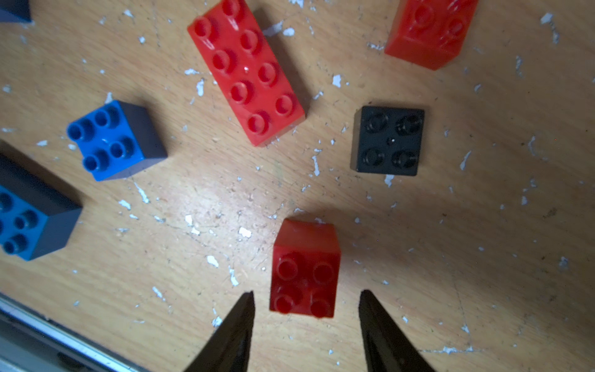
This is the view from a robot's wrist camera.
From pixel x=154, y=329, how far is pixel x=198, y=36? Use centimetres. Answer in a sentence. That's roughly 17.6 centimetres.
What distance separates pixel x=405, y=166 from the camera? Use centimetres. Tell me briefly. About 10.6 centimetres from the camera.
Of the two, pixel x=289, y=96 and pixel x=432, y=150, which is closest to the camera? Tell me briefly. Pixel x=289, y=96, I think.
